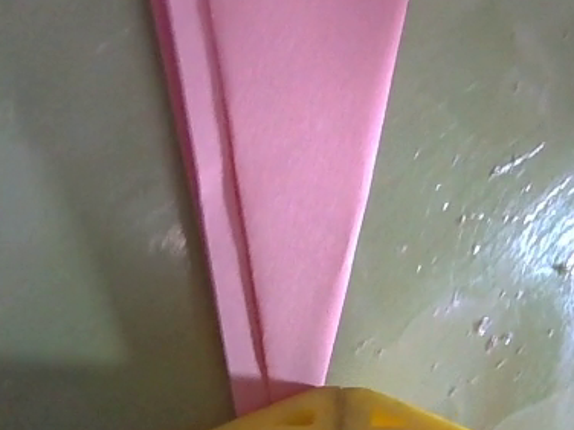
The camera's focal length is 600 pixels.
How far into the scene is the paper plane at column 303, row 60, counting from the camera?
8 centimetres
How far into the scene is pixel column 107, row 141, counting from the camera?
7 centimetres
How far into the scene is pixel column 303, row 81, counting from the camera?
8 centimetres
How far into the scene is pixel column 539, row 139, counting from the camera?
11 centimetres
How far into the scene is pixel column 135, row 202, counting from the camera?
7 centimetres
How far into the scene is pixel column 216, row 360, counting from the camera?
8 centimetres
